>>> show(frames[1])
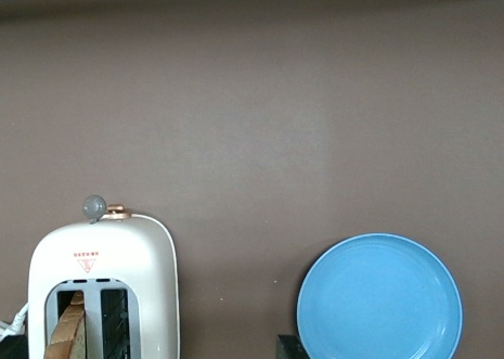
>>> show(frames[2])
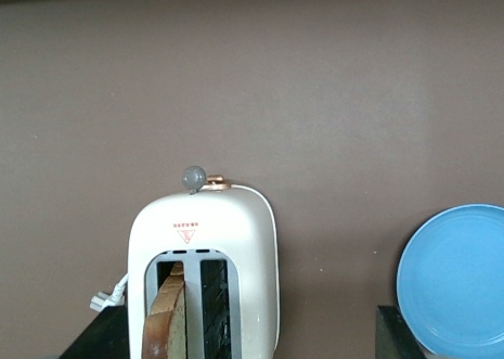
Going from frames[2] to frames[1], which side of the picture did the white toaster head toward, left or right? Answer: Left
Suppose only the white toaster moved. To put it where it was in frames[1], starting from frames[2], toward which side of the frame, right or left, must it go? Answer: Left
